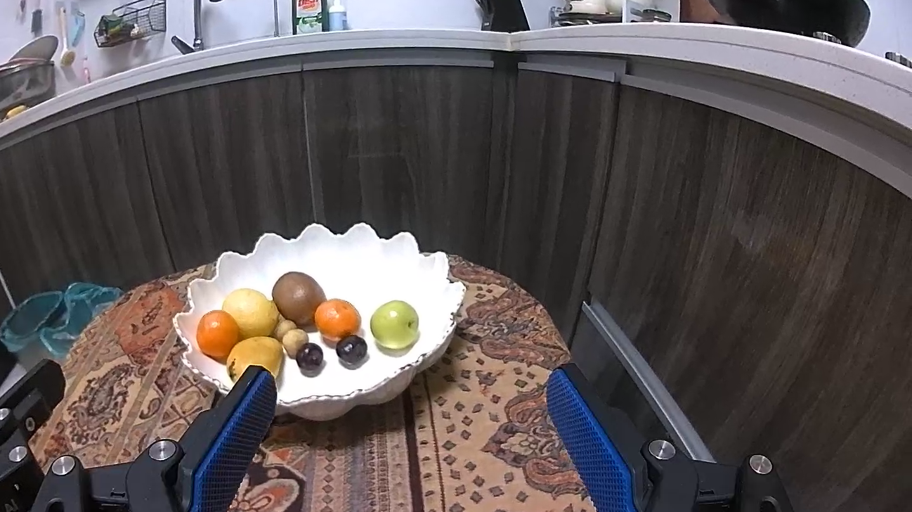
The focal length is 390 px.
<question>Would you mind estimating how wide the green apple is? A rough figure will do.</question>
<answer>46 mm</answer>
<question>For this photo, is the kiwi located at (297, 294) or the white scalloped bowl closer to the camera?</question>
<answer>The kiwi is nearer the lens.</answer>
